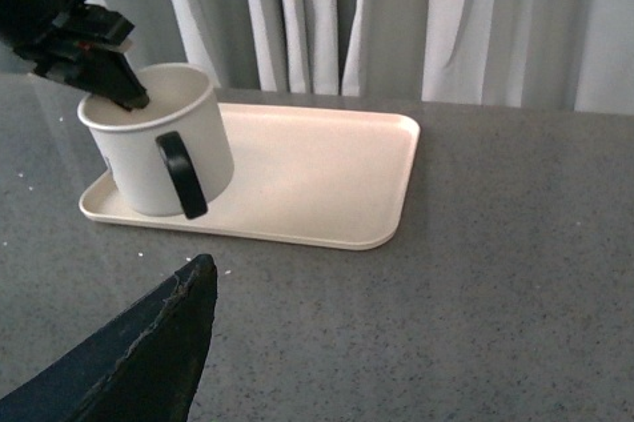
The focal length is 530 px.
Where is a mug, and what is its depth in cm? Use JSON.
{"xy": [167, 151], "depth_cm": 39.8}
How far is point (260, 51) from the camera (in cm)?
68.6
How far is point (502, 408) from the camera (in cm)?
32.6
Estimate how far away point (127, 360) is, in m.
0.070
